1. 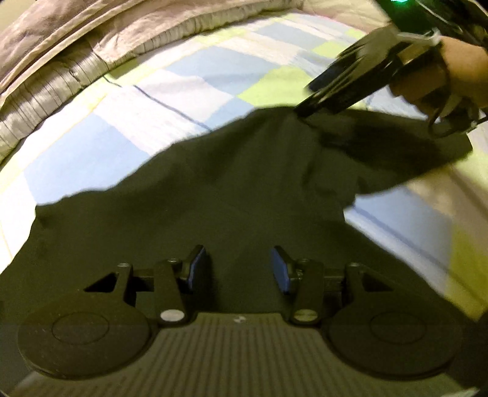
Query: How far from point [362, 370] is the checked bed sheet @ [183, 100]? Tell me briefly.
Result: Close to 0.298 m.
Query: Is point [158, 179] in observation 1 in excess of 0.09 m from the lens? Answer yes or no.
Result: Yes.
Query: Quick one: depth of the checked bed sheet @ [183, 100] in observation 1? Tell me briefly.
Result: 0.262 m from the camera.
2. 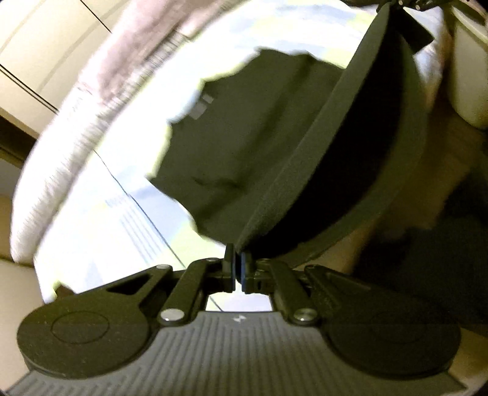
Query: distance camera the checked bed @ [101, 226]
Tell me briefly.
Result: About 0.567 m.
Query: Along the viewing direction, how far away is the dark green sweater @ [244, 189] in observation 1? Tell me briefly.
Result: Close to 0.191 m.
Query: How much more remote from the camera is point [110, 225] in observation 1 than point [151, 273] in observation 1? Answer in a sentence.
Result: It's 0.072 m farther away.
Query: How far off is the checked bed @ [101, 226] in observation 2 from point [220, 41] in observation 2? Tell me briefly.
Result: 0.732 m or so.
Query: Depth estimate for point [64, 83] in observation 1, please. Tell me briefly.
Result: Depth: 0.256 m.
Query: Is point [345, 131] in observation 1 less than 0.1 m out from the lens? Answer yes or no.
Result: No.
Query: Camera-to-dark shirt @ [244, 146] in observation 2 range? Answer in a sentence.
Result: I'd estimate 0.429 m.
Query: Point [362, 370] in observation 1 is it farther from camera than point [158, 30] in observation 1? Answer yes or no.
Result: No.
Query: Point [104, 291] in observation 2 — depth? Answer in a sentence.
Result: Its depth is about 0.066 m.
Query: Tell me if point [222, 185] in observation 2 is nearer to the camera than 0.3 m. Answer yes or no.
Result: No.
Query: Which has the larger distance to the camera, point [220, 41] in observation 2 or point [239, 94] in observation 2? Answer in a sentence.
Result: It would be point [220, 41] in observation 2.
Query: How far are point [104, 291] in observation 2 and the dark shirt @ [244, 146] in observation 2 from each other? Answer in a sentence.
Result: I get 0.391 m.
